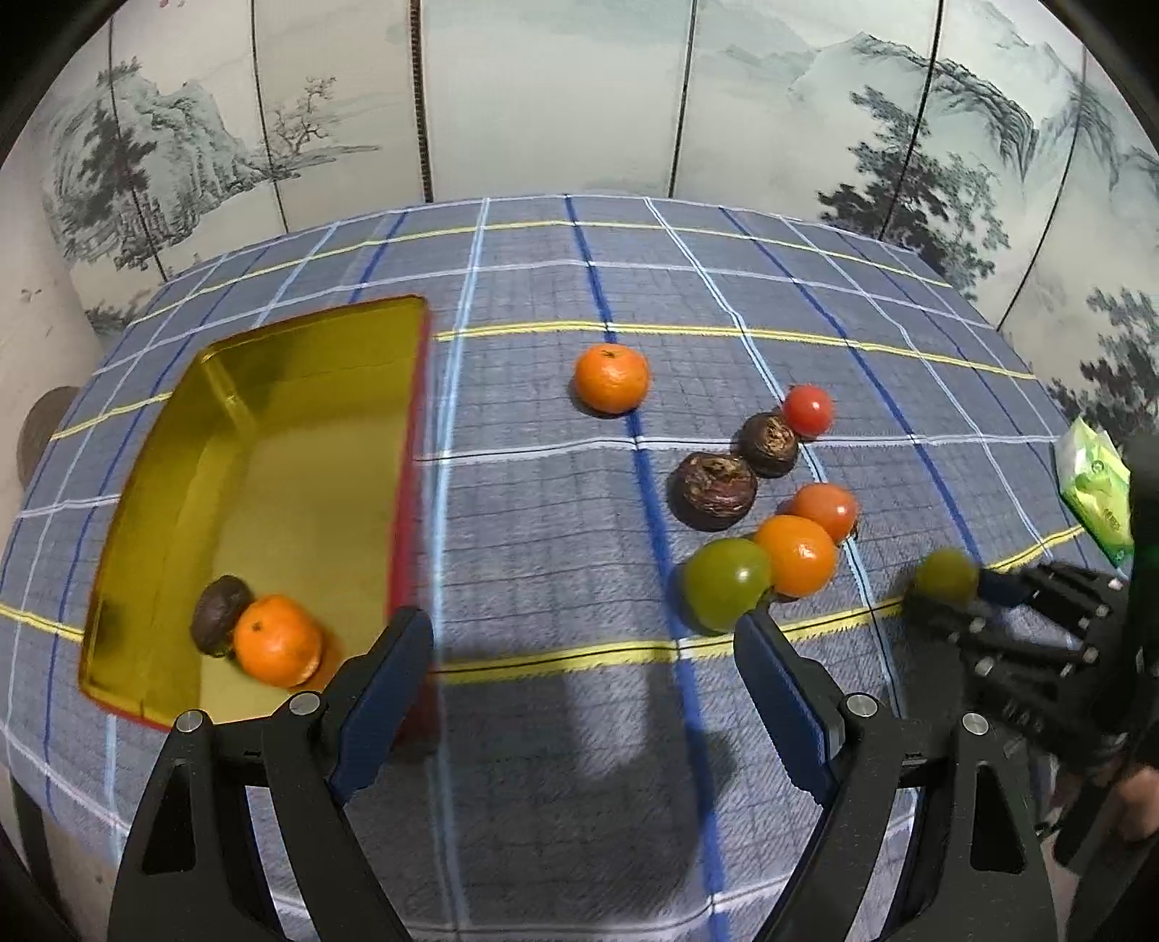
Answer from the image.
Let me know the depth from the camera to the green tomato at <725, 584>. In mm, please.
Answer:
156 mm
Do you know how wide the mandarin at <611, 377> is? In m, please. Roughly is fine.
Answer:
0.04 m
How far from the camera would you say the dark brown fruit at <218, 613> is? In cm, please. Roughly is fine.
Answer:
13 cm
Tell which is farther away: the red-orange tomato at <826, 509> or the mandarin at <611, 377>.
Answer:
the mandarin
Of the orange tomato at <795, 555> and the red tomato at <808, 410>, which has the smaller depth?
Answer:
the orange tomato
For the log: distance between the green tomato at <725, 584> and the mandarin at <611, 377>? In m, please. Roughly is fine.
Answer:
0.12 m
